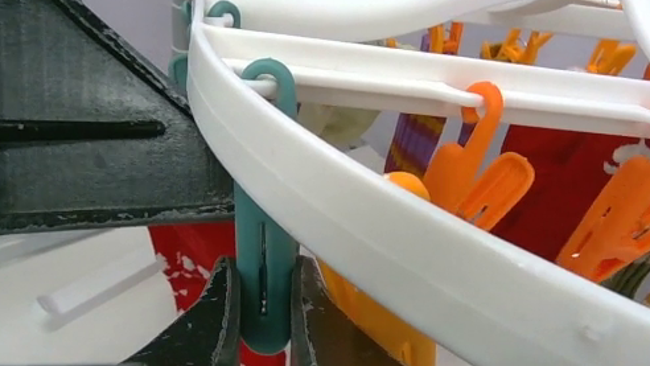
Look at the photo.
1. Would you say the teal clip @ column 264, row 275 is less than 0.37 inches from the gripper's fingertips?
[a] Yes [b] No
b
